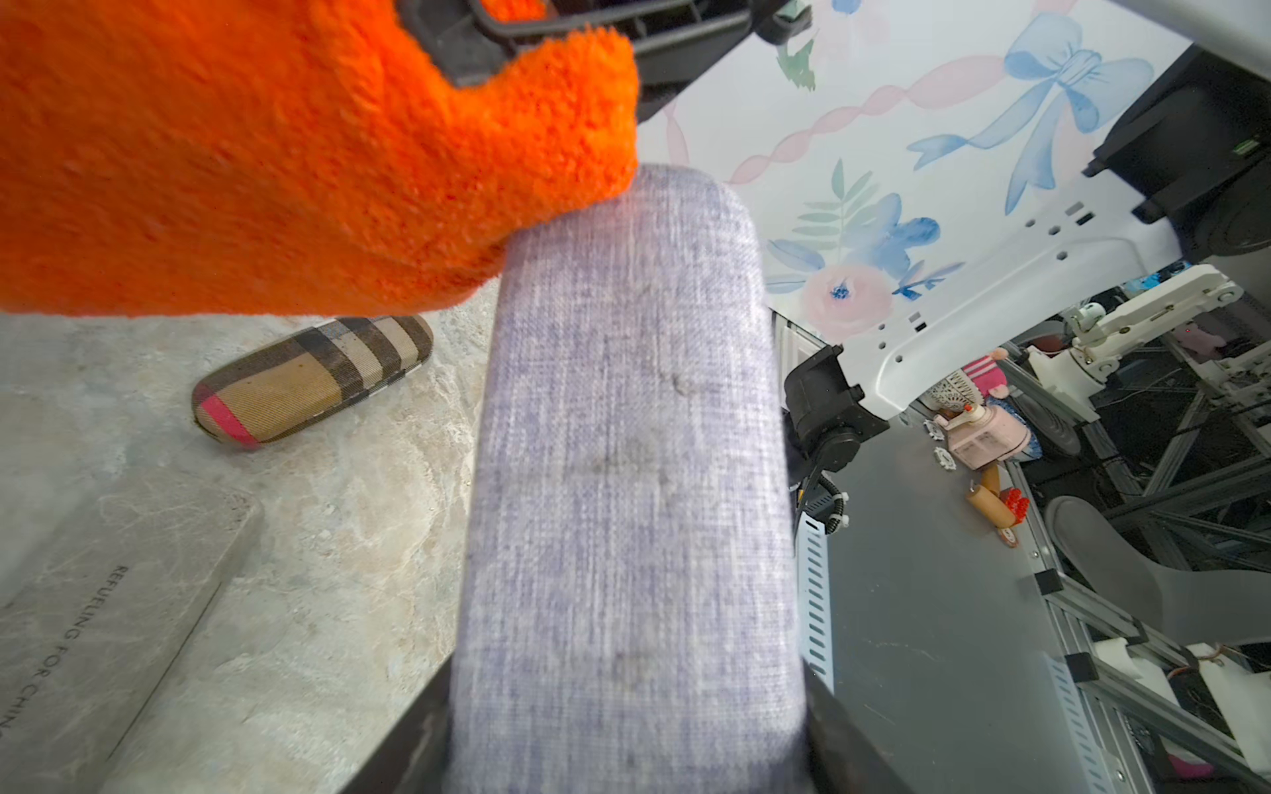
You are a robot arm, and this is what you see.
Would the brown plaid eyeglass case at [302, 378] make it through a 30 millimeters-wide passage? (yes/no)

no

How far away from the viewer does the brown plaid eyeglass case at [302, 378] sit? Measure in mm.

~305 millimeters

